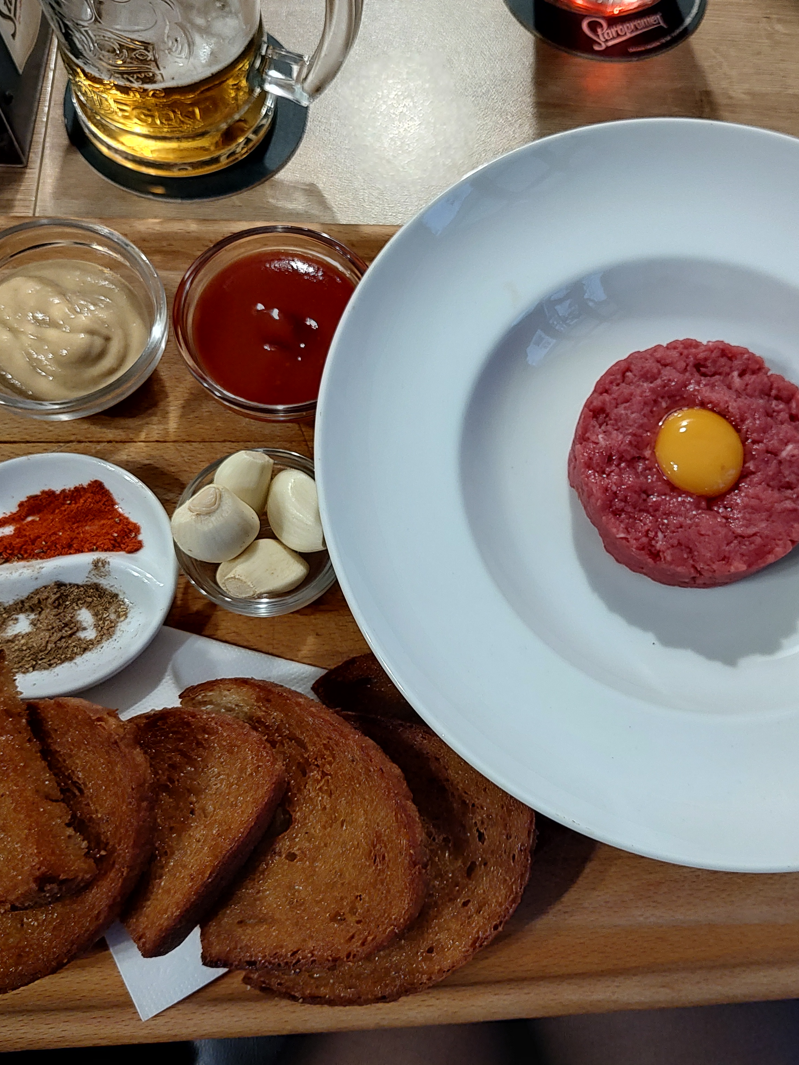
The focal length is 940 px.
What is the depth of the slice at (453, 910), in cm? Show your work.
Opposite edges: (426, 726), (326, 1005)
Real span: about 9.7 cm
Span in the image = sqrt((426 - 326)^2 + (1005 - 726)^2) = 296 px
Depth = focal length * real span / span in the image = 940 * 9.7 / 296 = 30.8 cm
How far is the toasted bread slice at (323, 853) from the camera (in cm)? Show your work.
Opposite edges: (272, 682), (272, 969)
Real span: about 9.4 cm
Span in the image = 969 - 682 = 287 px
Depth = focal length * real span / span in the image = 940 * 9.4 / 287 = 30.8 cm
